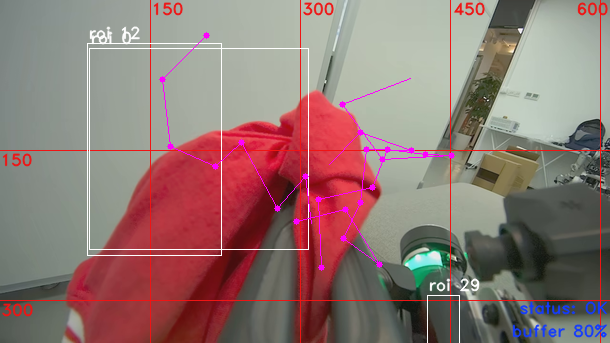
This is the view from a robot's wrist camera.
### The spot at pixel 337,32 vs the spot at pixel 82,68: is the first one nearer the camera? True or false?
False.

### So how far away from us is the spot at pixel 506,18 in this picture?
341.8cm.

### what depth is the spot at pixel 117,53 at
42.9cm.

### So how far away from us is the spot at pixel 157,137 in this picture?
53.4cm.

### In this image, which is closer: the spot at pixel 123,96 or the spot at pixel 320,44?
The spot at pixel 123,96.

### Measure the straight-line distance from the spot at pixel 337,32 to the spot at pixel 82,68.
63.8cm.

